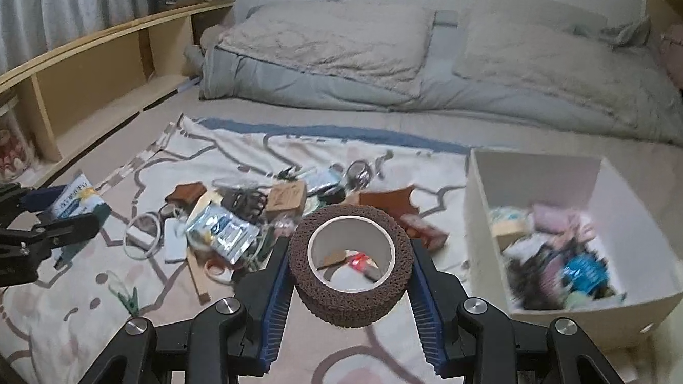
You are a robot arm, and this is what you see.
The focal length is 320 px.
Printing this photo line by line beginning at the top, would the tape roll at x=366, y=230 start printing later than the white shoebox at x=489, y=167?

yes

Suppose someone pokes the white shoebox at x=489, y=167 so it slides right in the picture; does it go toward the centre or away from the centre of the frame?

away from the centre

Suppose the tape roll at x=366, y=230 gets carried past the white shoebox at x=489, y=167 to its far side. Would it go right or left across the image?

right

